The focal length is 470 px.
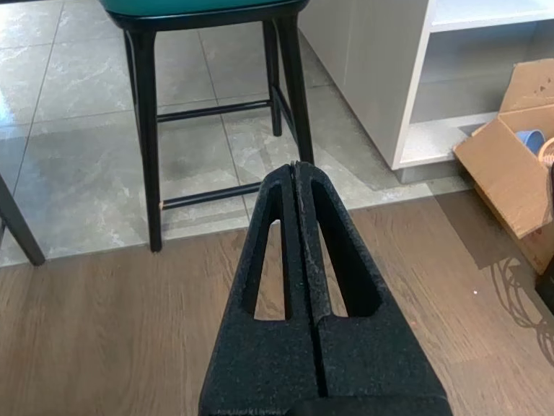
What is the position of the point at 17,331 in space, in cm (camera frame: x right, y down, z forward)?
(-54.3, 25.8, 95.8)

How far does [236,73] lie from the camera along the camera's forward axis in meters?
1.712

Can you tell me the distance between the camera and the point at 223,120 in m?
1.497

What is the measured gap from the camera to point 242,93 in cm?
161.4

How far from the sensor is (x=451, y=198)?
1.242 metres

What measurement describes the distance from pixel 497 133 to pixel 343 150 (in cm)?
42.9

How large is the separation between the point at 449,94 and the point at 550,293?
2.066 ft

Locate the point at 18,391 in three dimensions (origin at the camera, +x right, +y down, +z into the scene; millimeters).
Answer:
(-492, 348, 872)

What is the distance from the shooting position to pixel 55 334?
0.954 m

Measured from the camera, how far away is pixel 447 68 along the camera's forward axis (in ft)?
4.621

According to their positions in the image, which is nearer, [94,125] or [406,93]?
[406,93]

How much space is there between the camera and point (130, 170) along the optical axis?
4.331 ft

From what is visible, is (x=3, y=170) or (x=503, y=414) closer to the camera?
(x=503, y=414)

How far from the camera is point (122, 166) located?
1.330 metres

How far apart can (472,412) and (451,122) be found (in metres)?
0.739

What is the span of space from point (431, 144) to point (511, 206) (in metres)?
0.287

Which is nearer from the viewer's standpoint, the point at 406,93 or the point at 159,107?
the point at 406,93

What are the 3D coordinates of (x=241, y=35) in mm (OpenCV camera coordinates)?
(-152, -720, 1930)

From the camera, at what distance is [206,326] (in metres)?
0.972

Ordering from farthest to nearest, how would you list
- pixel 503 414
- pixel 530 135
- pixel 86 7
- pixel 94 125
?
pixel 86 7, pixel 94 125, pixel 530 135, pixel 503 414

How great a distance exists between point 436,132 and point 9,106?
4.502 feet

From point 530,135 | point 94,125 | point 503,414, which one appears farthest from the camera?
point 94,125

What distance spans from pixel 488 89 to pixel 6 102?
156.7 cm
